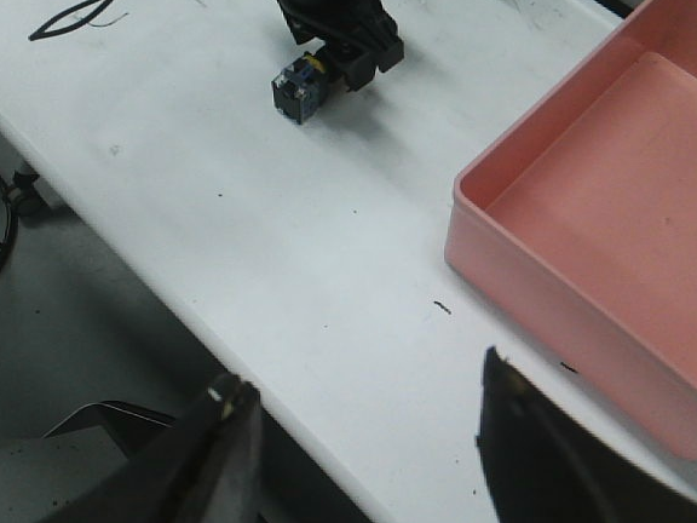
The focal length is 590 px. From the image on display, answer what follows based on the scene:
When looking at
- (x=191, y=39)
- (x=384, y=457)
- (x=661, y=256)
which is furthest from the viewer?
(x=191, y=39)

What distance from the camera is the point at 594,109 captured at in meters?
0.512

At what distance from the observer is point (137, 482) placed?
0.077 meters

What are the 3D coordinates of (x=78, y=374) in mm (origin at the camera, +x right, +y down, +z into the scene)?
(-503, 210, 1127)

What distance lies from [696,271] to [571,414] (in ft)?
0.504

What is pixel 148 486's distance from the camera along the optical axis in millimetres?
76

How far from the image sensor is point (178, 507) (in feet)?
0.242

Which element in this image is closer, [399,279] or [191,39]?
[399,279]

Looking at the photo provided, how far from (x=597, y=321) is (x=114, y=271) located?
1.060 m

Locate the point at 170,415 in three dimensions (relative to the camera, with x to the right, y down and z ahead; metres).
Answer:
(-0.322, 0.278, 1.089)

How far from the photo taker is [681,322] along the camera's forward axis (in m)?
0.436

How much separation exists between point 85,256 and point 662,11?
3.605 ft

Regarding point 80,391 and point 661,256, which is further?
point 80,391

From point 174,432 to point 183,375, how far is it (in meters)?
1.095

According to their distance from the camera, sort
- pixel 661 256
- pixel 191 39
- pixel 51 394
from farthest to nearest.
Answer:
pixel 51 394 > pixel 191 39 > pixel 661 256

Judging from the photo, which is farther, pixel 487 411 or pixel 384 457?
pixel 384 457

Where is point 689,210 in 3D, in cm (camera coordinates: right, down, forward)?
(27.1, -4.1, 47.4)

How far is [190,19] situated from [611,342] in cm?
44.0

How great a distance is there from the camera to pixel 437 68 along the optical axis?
0.530m

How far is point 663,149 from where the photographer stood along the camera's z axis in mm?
497

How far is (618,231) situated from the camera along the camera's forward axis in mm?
464

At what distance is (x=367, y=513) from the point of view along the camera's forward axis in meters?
0.384

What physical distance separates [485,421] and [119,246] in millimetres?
393
